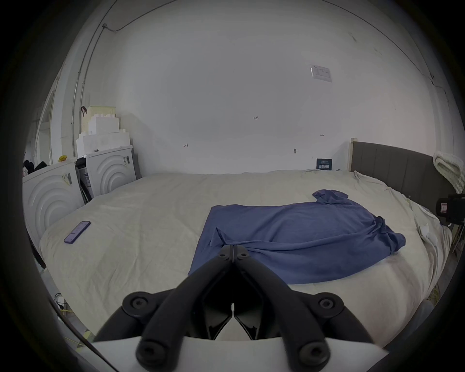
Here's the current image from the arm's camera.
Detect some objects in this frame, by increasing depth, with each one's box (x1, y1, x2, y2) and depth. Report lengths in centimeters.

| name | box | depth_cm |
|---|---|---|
| blue cloth garment | [189, 189, 405, 284] | 31.3 |
| small dark blue box | [317, 158, 332, 170] | 110.4 |

